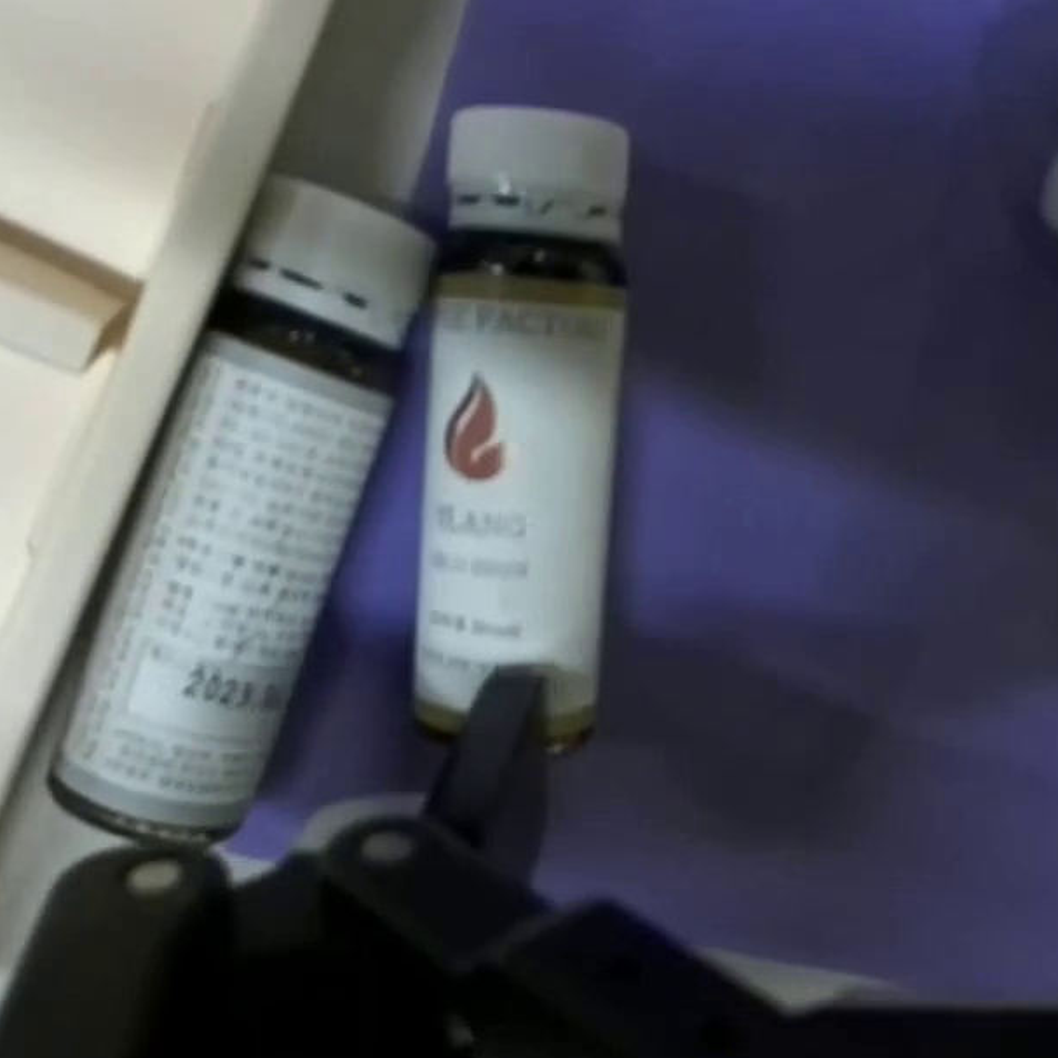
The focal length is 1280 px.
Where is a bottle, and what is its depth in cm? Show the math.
Location: (278, 422)
Edges: (146, 485), (339, 552)
Apparent size = sqrt((339 - 146)^2 + (552 - 485)^2) = 204 px
True size ≈ 2.3 cm
Distance from the camera = focal length * true size / apparent size = 1280 * 2.3 / 204 = 14.4 cm
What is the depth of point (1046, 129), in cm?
19.4
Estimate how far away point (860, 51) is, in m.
0.182
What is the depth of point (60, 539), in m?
0.143
